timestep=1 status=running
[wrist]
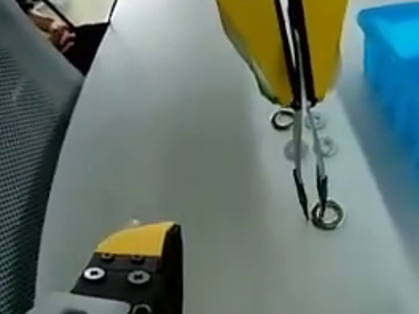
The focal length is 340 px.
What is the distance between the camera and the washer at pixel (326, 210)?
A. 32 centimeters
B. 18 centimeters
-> B
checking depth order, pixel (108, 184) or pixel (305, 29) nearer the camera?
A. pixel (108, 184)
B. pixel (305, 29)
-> B
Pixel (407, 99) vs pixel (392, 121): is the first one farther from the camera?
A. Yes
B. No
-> B
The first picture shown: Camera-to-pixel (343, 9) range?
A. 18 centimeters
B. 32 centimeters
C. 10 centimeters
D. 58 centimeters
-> C
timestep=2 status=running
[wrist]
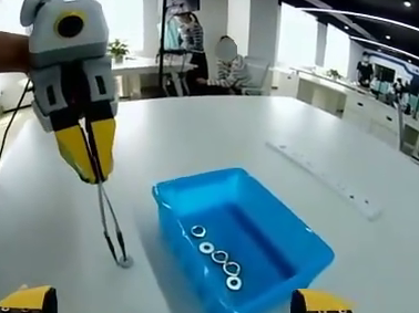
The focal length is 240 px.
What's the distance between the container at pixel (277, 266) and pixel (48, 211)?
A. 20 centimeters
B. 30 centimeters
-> B
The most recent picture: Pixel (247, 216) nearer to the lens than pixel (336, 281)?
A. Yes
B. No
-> B
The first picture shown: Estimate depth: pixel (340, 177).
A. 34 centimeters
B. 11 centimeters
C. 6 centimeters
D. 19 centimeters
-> D
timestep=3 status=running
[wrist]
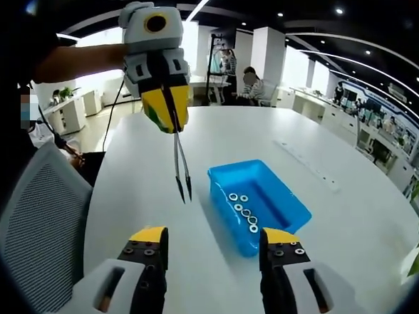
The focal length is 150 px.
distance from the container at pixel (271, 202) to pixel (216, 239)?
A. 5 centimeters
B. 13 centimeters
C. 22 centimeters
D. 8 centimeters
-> B
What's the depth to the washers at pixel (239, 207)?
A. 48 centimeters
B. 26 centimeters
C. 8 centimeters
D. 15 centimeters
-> B
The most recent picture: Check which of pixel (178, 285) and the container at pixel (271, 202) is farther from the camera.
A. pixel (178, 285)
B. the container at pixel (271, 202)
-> B
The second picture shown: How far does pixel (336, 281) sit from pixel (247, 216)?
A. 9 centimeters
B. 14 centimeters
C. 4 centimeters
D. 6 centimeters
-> B
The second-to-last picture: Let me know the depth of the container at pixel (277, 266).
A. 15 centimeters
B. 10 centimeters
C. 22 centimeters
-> C
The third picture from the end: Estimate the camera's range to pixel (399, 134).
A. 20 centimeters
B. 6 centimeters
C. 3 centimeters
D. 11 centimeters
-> A
